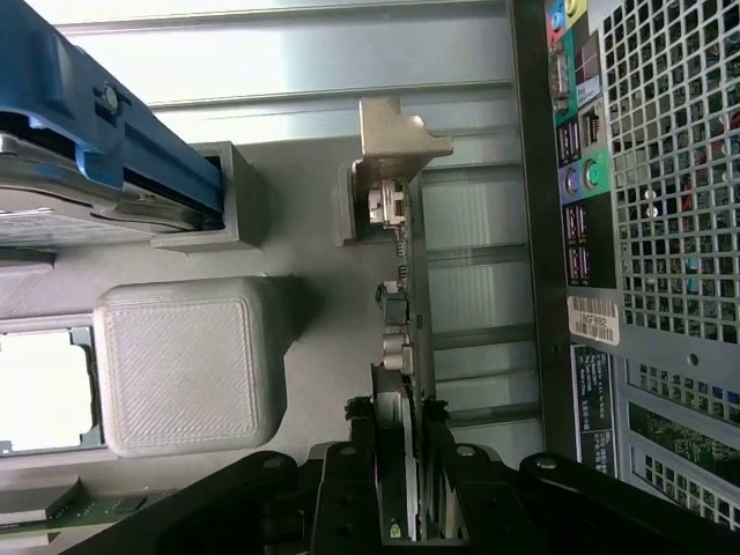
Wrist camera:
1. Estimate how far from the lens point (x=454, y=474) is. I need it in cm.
9.7
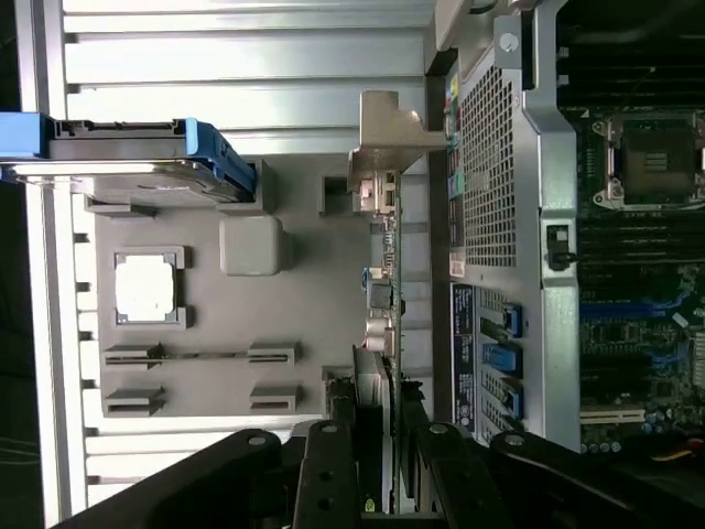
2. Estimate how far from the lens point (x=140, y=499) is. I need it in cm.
7.7
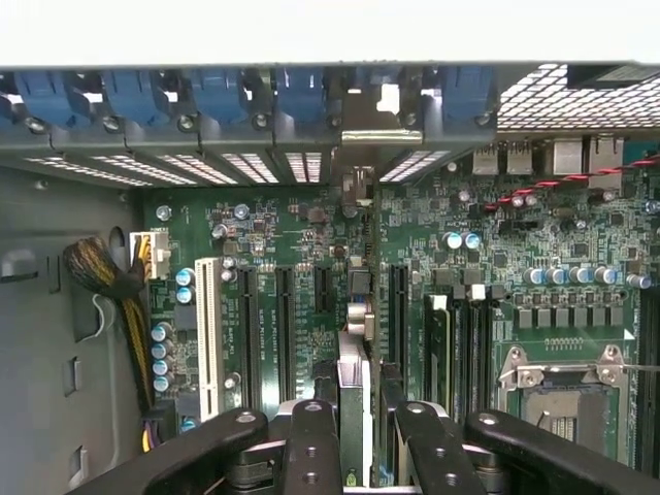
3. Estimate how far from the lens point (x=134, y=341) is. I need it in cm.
20.8
